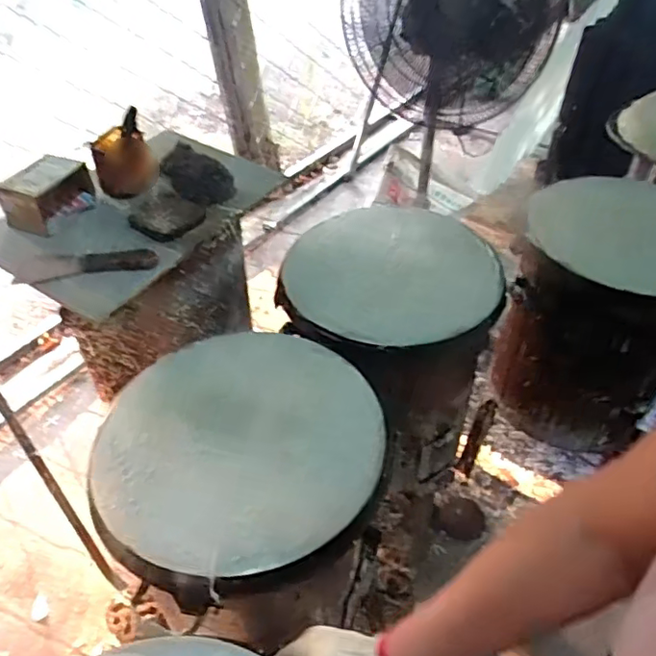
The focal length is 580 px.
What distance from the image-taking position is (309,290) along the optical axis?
1.014m

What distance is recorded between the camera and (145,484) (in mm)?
744

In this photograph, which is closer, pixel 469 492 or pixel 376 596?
pixel 376 596

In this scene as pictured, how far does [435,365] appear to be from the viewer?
1031mm

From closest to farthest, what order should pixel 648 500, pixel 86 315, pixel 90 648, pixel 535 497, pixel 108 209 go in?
pixel 648 500 → pixel 86 315 → pixel 108 209 → pixel 90 648 → pixel 535 497

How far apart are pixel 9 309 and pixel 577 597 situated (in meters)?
2.447

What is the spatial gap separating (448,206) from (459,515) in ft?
3.120

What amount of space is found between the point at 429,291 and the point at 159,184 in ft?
1.786

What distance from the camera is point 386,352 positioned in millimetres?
968

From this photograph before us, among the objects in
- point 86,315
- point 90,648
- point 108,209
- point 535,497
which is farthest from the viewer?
point 535,497

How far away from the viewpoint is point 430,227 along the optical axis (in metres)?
1.139

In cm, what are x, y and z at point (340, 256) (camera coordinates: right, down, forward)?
(2.3, -13.4, 109.1)

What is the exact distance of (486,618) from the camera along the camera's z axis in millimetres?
458

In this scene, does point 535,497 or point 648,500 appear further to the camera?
point 535,497

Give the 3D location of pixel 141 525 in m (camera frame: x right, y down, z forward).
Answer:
(-0.226, 0.240, 0.707)

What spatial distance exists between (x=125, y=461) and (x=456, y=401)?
66.1 cm

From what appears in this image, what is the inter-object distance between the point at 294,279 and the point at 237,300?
0.173m

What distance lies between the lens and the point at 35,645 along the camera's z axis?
4.597 feet

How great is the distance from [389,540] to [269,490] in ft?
3.091

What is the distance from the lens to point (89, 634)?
1.409m

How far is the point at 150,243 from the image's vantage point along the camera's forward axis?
99.4 centimetres

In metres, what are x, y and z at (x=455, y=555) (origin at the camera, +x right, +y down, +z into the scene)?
(0.347, 0.620, 1.585)

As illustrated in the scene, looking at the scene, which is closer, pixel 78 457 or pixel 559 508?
pixel 559 508
